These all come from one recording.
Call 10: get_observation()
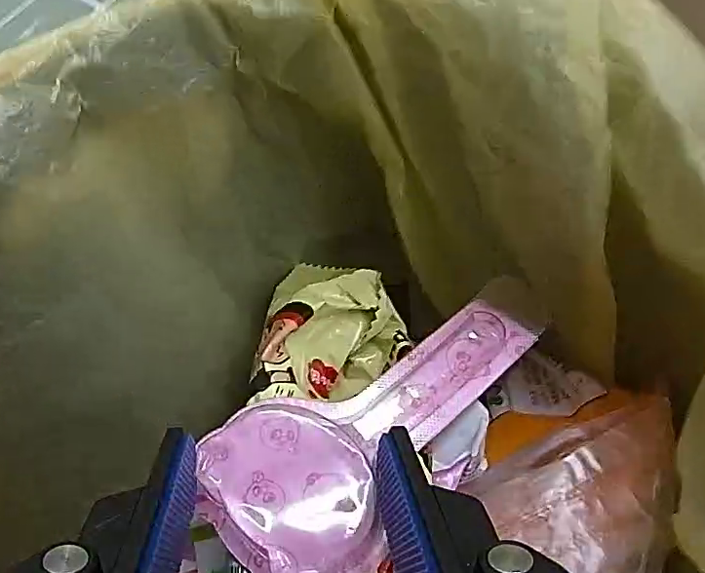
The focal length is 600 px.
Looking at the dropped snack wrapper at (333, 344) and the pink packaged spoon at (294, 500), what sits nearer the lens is the pink packaged spoon.
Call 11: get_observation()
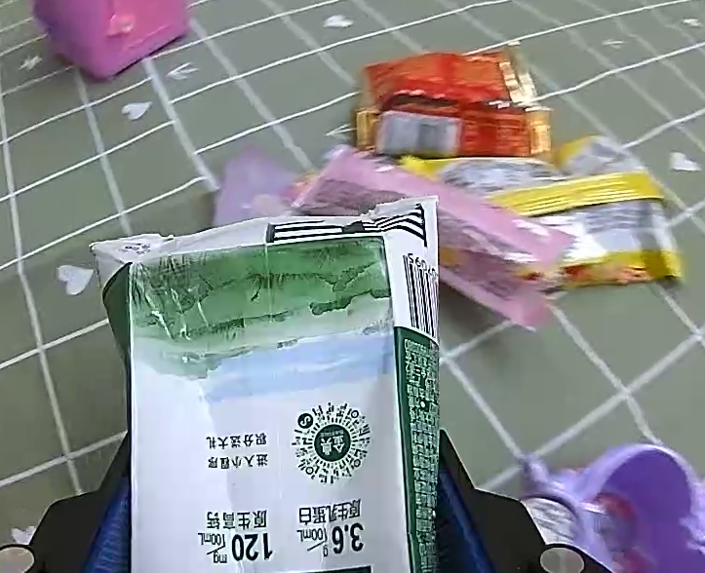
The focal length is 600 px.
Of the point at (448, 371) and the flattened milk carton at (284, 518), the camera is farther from the point at (448, 371).
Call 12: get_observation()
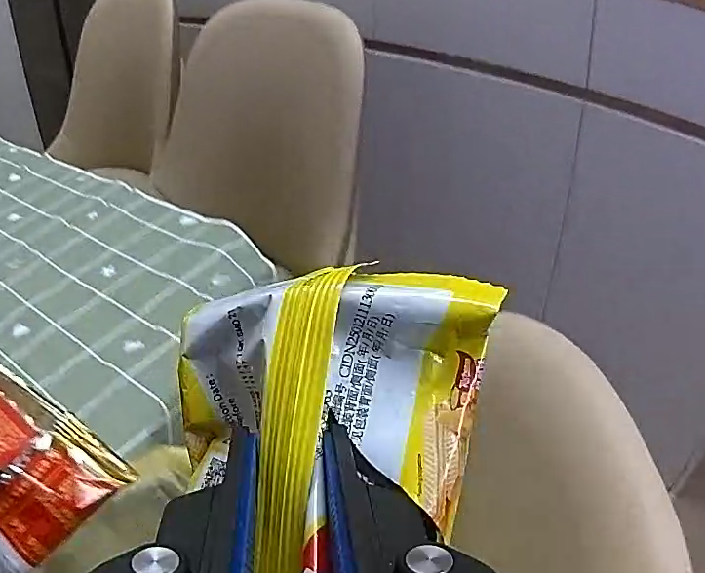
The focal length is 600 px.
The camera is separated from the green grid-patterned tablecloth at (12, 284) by 49.1 cm.
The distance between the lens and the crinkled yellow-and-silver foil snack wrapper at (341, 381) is 11.4 cm.
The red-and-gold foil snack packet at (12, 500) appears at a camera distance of 15.3 cm.
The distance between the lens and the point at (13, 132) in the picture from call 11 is 28.4 cm.
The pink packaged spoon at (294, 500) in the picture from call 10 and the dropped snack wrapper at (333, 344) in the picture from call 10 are 3.8 cm apart.
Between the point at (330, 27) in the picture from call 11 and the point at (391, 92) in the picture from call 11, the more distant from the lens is the point at (330, 27) in the picture from call 11.
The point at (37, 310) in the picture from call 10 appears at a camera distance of 11.2 cm.
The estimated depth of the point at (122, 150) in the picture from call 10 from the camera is 11.3 cm.
